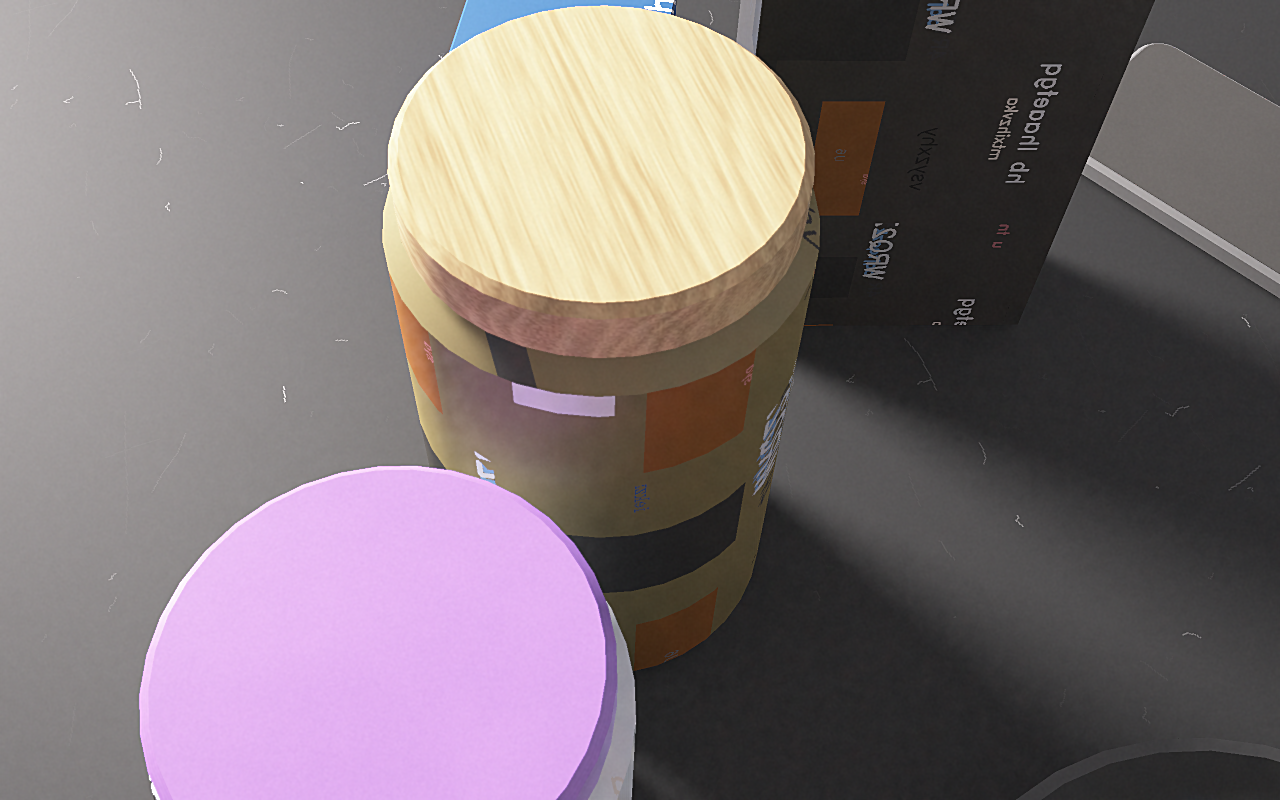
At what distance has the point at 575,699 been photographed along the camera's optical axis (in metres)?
0.226

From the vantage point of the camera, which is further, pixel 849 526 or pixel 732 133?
pixel 849 526

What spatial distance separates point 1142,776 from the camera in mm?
304

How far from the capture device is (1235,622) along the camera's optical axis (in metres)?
0.360

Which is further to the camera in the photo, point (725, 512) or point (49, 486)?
point (49, 486)

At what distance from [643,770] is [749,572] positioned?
57 mm

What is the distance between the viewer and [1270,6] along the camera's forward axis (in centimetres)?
49.9

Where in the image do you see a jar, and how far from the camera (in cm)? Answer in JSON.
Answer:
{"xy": [609, 292], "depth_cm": 22.4}

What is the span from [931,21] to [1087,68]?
0.043 meters

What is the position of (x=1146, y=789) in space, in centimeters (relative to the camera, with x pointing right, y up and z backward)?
(11.5, -8.8, -30.6)

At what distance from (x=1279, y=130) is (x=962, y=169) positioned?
164 millimetres

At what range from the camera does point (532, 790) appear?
0.217 m

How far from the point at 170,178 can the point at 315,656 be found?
25.9 cm

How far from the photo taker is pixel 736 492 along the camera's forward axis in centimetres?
28.8

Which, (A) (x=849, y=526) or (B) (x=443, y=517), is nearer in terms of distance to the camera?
(B) (x=443, y=517)

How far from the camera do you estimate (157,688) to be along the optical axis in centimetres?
22.5

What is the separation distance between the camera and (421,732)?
222 mm

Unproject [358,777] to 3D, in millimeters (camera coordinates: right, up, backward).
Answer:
(-45, -61, -218)
